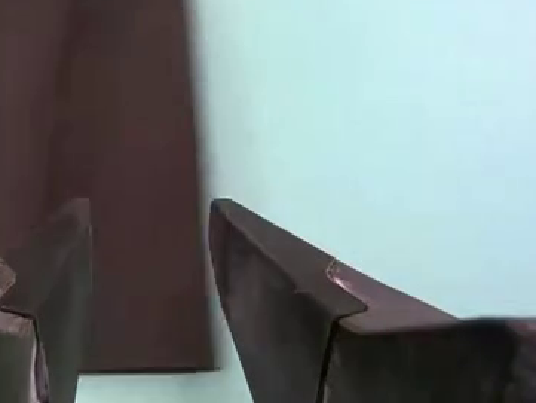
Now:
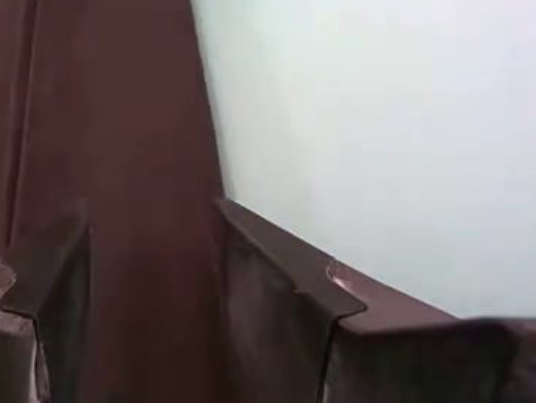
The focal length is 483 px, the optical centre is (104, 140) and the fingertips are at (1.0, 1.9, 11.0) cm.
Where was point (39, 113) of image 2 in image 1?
[66, 125]
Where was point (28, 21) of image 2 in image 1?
[66, 44]
